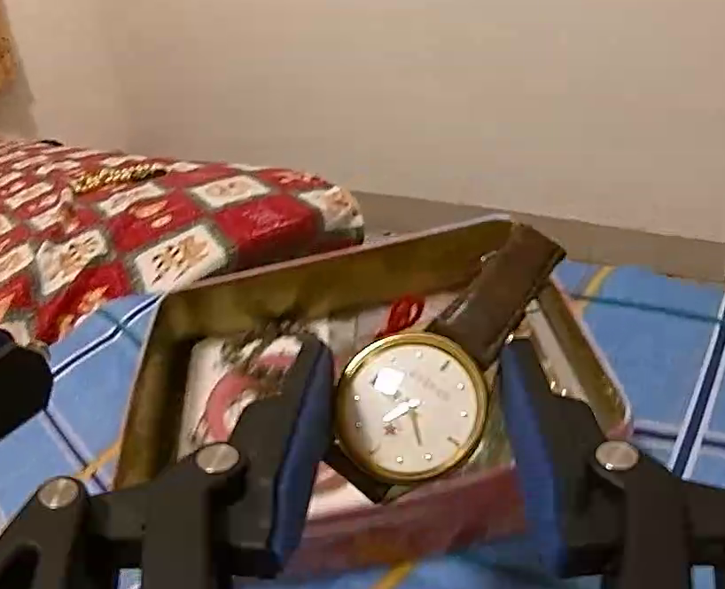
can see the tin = 1.
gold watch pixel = (413,403)
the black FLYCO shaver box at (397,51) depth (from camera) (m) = No black FLYCO shaver box in view.
